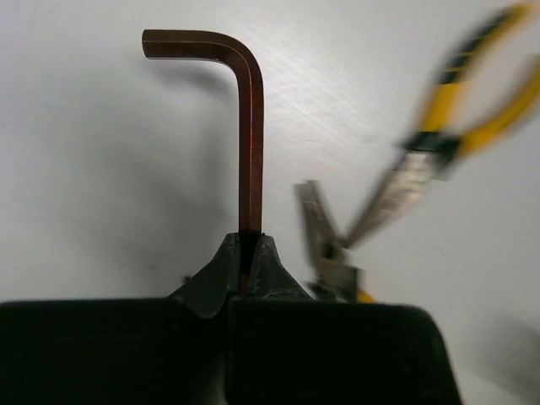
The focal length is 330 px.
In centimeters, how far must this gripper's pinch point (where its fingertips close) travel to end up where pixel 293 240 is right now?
5.6

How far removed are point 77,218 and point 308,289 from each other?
144 mm

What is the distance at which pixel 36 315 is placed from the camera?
0.109ft

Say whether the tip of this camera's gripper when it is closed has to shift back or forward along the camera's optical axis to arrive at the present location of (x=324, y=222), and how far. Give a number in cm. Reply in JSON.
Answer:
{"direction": "forward", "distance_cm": 4.9}

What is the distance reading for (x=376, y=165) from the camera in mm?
192

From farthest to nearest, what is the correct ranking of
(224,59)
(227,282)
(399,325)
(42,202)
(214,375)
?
(42,202)
(224,59)
(227,282)
(214,375)
(399,325)

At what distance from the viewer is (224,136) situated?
0.181 meters

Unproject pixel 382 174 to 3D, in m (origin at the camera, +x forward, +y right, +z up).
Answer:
(0.194, 0.070, 0.018)

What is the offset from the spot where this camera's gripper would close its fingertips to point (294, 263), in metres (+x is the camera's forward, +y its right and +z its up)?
(0.055, 0.024, -0.019)

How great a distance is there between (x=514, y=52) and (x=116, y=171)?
230 mm

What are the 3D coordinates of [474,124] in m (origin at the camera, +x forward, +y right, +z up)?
(0.191, 0.123, 0.047)

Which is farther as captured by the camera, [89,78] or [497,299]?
[497,299]

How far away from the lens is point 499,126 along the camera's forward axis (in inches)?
7.54

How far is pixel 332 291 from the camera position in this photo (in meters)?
0.208

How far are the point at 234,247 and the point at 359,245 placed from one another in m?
0.107

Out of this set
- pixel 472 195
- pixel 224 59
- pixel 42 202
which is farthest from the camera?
pixel 472 195

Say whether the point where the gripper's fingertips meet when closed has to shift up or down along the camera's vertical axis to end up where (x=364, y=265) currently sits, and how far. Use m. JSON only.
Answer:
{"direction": "down", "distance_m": 0.021}

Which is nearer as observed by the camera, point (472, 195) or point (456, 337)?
point (472, 195)

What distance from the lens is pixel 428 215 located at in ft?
0.669

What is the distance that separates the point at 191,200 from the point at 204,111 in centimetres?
4.9

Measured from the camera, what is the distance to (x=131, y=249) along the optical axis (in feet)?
0.634

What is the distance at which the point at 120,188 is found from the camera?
0.183 meters

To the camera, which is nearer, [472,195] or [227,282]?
[227,282]

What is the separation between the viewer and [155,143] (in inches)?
7.03

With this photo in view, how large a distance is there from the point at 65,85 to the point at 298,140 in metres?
0.124

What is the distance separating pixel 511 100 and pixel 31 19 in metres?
0.259

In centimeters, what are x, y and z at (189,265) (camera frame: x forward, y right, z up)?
(19.9, -4.5, -3.6)
